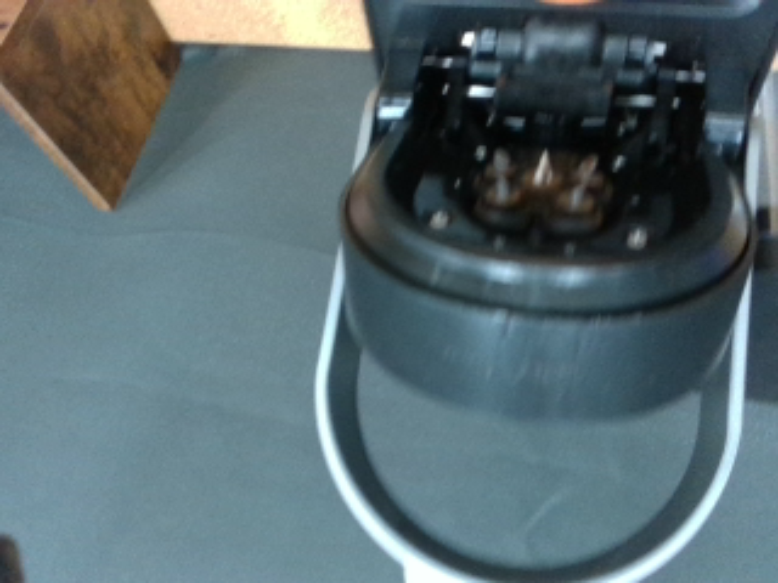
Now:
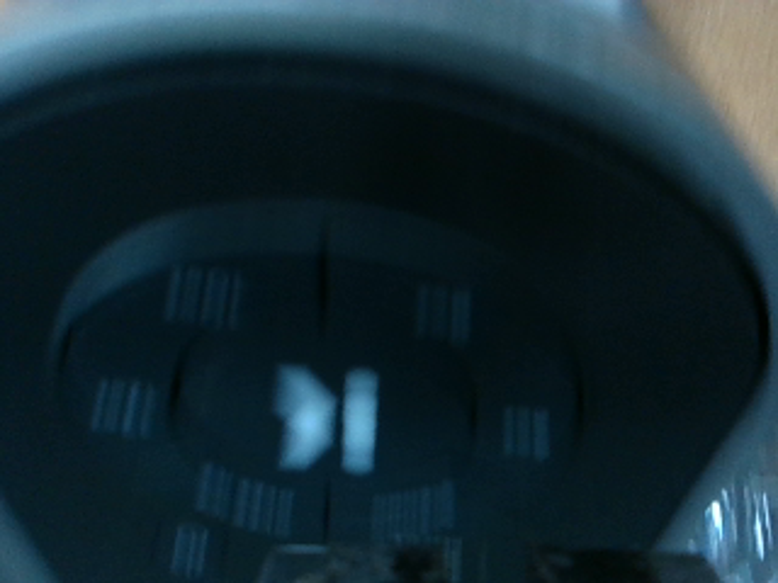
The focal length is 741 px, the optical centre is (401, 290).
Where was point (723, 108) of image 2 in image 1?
out of view
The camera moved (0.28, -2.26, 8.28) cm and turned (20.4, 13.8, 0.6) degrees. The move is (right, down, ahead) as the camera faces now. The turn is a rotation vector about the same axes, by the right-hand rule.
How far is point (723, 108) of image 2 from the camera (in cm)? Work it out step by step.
Match in image 1: out of view, so can't triangulate
Depth: about 39.3 cm
